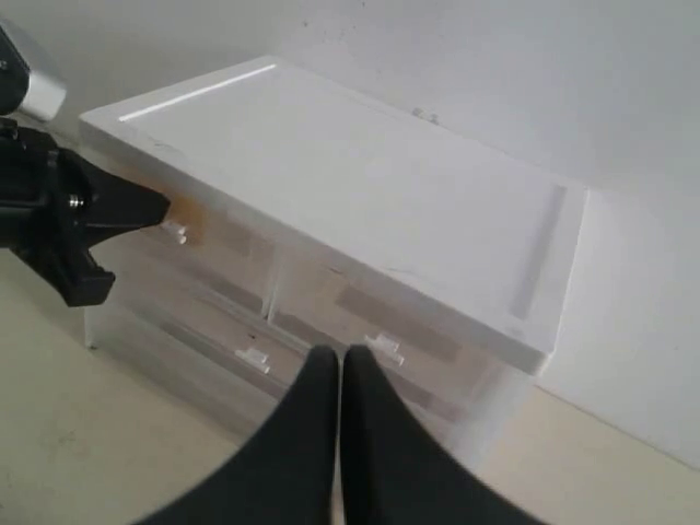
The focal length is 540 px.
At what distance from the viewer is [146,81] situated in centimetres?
68.9

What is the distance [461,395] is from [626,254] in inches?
10.24

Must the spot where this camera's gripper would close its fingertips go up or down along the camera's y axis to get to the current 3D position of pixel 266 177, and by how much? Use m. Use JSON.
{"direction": "up", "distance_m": 0.079}

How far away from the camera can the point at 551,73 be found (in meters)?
0.470

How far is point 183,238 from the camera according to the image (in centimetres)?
41.1

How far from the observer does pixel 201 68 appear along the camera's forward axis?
639 millimetres

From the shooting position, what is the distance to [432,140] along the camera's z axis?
52.3cm

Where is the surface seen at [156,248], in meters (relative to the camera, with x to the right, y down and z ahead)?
(-0.152, 0.006, 0.430)

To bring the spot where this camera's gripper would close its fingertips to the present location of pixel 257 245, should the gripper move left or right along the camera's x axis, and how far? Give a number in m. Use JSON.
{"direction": "left", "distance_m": 0.062}

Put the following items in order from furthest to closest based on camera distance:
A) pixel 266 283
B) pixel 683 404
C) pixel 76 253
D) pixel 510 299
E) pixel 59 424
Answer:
pixel 683 404 → pixel 59 424 → pixel 266 283 → pixel 510 299 → pixel 76 253

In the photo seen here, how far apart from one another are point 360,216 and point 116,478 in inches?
11.50

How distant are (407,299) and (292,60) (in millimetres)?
358

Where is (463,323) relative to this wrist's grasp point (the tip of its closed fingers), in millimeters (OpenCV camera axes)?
(68, 16, 197)

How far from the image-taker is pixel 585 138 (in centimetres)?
48.1

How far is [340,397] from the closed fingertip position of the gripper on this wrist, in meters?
0.015

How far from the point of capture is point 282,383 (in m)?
0.435

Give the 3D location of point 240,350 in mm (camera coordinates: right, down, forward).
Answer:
(-88, 89, 441)

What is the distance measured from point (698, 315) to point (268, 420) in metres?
0.542

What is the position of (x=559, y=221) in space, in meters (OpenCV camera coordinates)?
(0.170, -0.016, 0.436)

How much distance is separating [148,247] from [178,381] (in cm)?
14.4

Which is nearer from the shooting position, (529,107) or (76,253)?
(76,253)

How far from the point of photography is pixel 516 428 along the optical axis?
570mm

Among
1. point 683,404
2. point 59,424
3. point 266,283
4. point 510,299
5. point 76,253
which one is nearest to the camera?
point 76,253

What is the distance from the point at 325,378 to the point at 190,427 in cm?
44.2

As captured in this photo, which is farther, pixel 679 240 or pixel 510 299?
pixel 679 240

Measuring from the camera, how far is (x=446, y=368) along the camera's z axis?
0.347m
